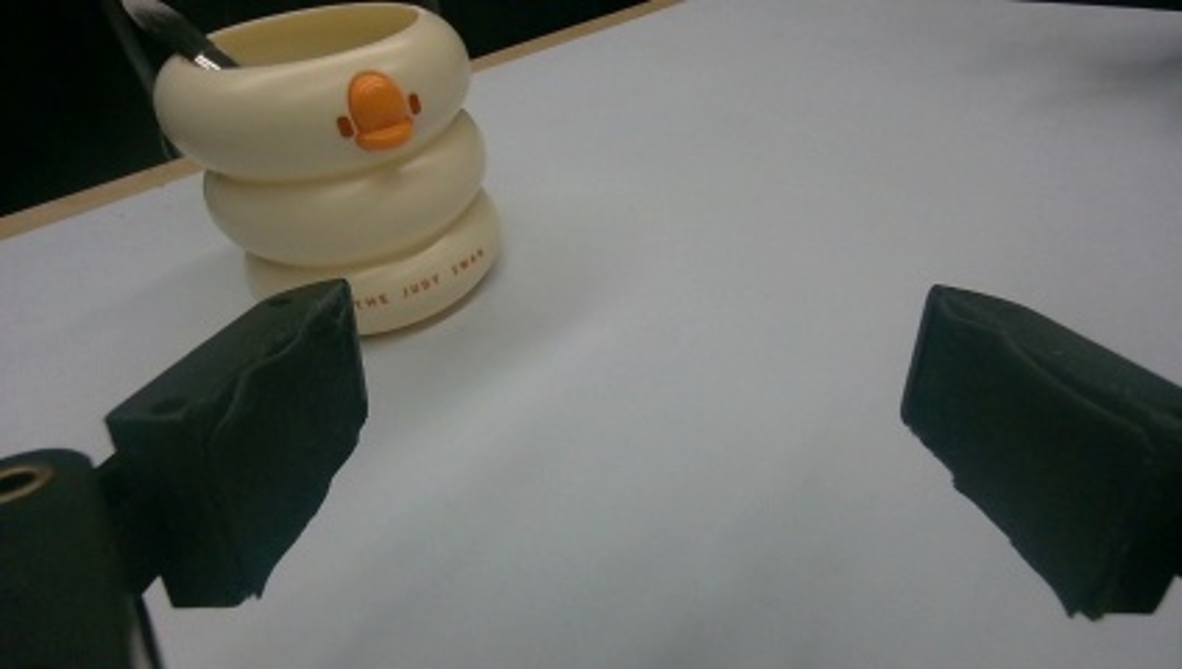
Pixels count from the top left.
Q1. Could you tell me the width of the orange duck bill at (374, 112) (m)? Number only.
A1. 0.017

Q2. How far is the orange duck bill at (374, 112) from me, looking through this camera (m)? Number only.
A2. 0.179

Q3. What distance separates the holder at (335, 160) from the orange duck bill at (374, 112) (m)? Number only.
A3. 0.020

